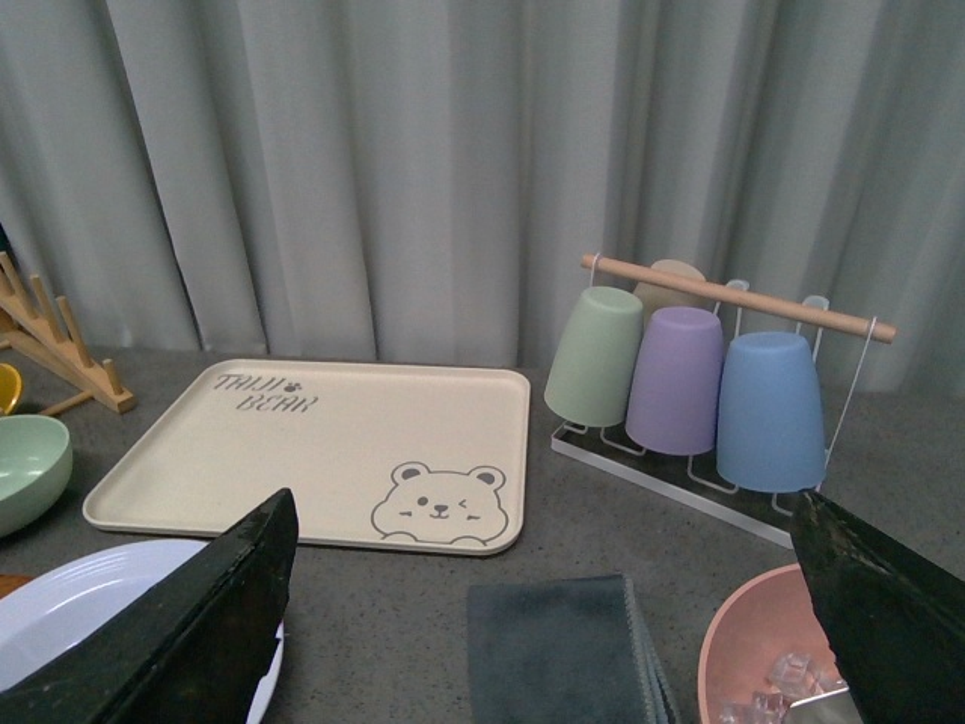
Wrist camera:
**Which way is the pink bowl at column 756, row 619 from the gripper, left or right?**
Right.

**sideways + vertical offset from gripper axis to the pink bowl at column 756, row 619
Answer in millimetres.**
Right: 147 millimetres, down: 223 millimetres.

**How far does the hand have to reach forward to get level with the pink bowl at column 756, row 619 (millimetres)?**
147 millimetres.

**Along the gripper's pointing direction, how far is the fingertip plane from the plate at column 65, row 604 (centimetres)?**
19.5 centimetres.

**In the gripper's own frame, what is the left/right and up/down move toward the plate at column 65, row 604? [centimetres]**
Left: 29.5 centimetres, down: 27.3 centimetres.

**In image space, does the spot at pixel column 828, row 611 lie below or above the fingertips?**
Below.

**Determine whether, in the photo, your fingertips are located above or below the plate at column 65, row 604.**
Above.

